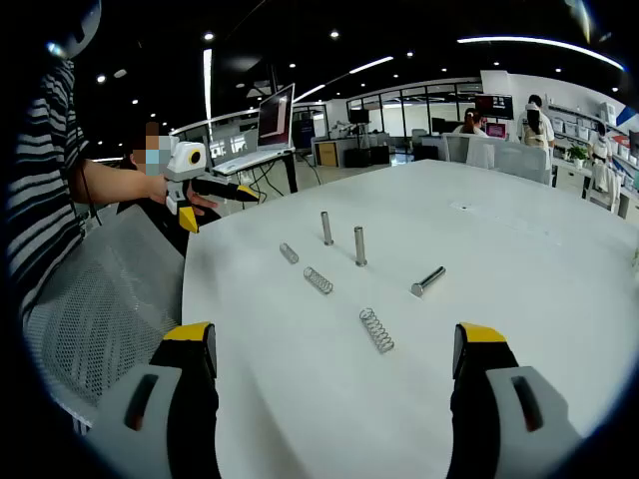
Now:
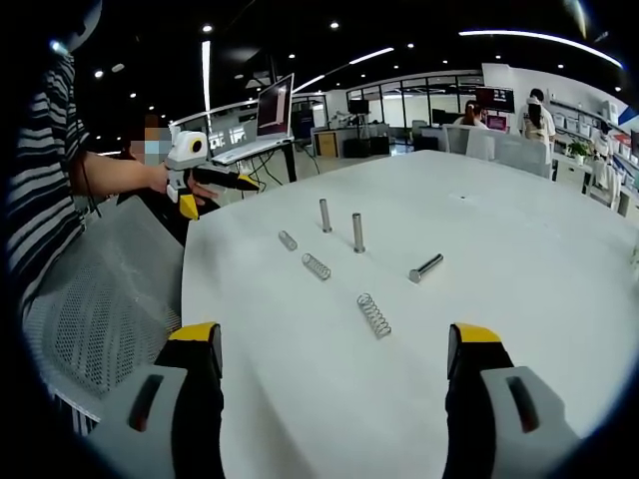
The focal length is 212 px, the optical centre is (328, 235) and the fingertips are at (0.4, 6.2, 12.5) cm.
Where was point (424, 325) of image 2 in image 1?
[428, 338]
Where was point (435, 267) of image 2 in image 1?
[437, 279]
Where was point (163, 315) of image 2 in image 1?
[163, 325]
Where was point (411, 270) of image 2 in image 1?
[414, 284]
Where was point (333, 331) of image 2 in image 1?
[336, 346]
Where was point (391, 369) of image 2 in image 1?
[394, 382]
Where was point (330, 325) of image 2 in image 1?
[333, 340]
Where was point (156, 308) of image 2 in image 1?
[156, 318]
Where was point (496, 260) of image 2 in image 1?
[498, 271]
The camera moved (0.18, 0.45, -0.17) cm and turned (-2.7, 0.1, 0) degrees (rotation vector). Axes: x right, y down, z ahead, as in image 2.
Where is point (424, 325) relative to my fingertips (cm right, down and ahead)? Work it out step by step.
Match in image 1: (428, 338)
Lens distortion: too large to triangulate
Estimated depth: about 17.7 cm
Right of the camera: about 9.4 cm
Down from the camera: about 8.8 cm
Offset = (right, down, depth) - fingertips = (9.4, 8.8, 17.7) - (0.4, 6.2, 12.5) = (9.0, 2.6, 5.2) cm
If I closed now, would that point be between the fingertips? no
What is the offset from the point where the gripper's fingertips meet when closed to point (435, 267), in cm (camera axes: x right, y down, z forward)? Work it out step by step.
Match in image 1: (437, 279)
Lens distortion: too large to triangulate
Estimated depth: about 24.8 cm
Right of the camera: about 13.9 cm
Down from the camera: about 4.1 cm
Offset = (right, down, depth) - fingertips = (13.9, 4.1, 24.8) - (0.4, 6.2, 12.5) = (13.5, -2.1, 12.3) cm
If I closed now, would that point be between the fingertips? no
